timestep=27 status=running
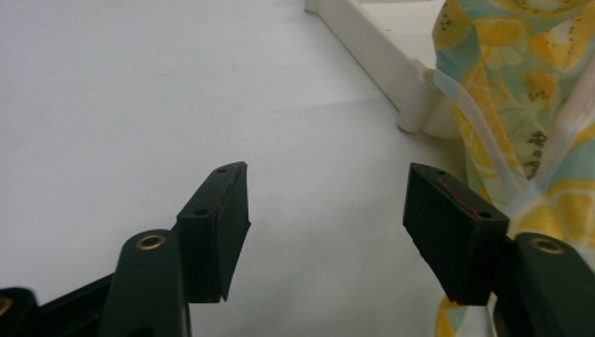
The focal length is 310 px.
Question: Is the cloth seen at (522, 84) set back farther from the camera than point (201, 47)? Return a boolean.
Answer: False

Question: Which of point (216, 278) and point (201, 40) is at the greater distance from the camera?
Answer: Point (201, 40)

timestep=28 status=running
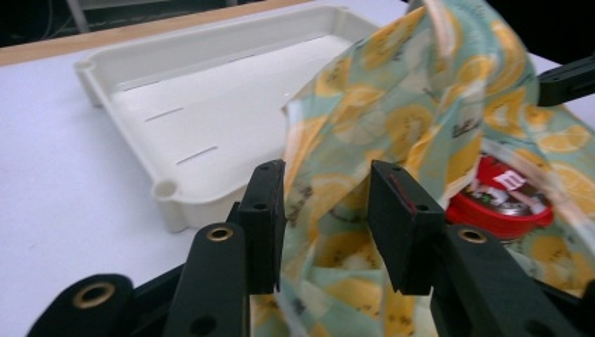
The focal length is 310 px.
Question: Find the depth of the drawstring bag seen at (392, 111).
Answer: About 5.0 in

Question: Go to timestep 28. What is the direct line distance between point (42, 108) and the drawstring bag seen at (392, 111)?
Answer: About 11.8 in

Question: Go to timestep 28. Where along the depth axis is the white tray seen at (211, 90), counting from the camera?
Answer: About 12.2 in

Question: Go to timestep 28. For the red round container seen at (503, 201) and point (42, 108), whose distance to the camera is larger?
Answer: Point (42, 108)

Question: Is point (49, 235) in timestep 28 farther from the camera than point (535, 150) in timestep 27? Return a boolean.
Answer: True

